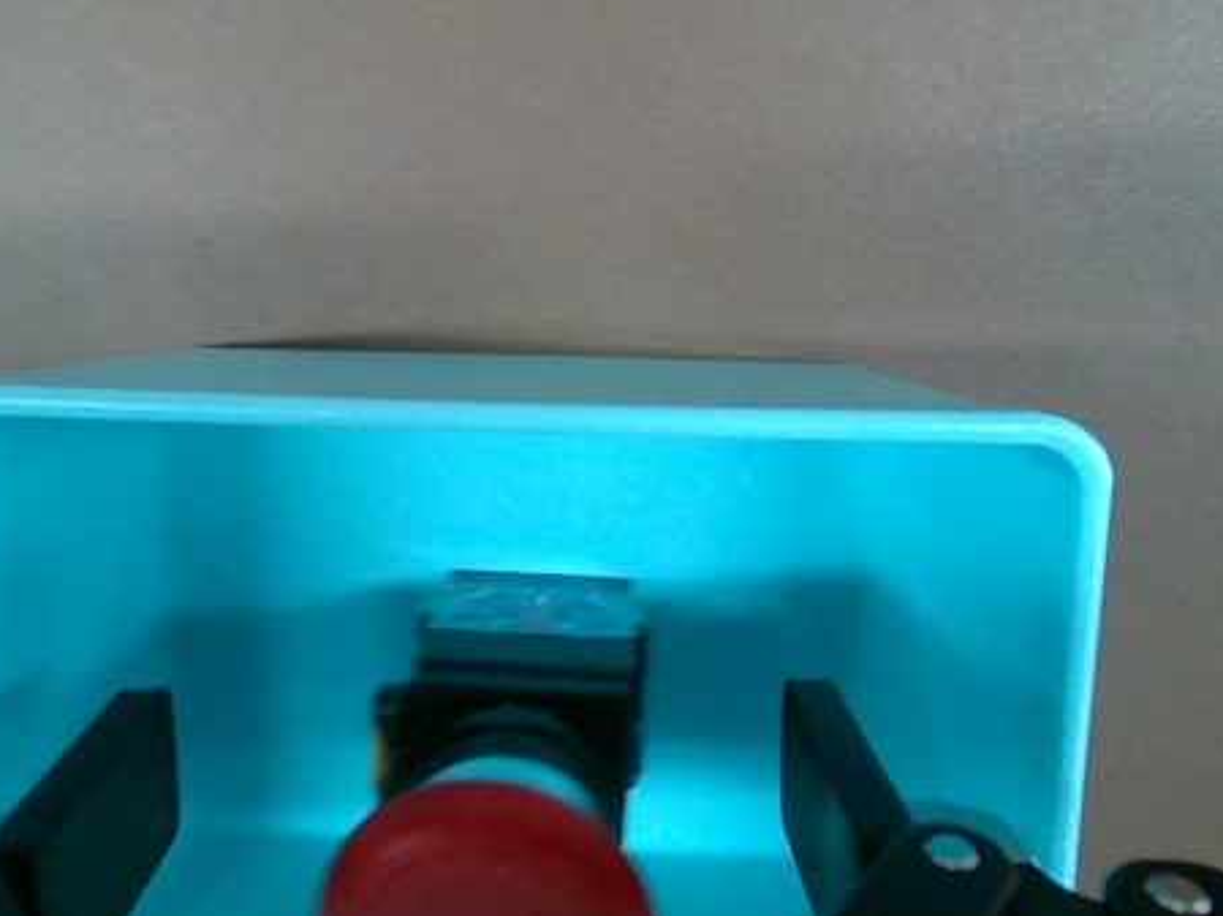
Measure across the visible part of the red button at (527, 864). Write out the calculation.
Physical size ≈ 3.3 cm
Opposite edges: (335, 864), (631, 864)
Size in pixels = 631 - 335 = 296 px
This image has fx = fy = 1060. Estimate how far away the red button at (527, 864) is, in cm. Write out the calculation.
Distance = focal length · physical size / size in pixels = 1060 · 3.3 / 296 = 11.8 cm
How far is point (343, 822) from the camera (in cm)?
20.1
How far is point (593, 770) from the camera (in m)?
0.140
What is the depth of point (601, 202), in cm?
18.4
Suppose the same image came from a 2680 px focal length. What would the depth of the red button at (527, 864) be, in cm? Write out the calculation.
Distance = focal length · physical size / size in pixels = 2680 · 3.3 / 296 = 29.9 cm
